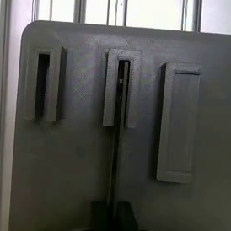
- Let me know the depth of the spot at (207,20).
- 17.9 centimeters
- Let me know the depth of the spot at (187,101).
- 16.4 centimeters
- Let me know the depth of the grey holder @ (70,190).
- 17.2 centimeters
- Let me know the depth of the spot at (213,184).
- 17.5 centimeters
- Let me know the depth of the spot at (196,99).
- 16.4 centimeters
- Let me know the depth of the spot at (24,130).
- 17.0 centimeters
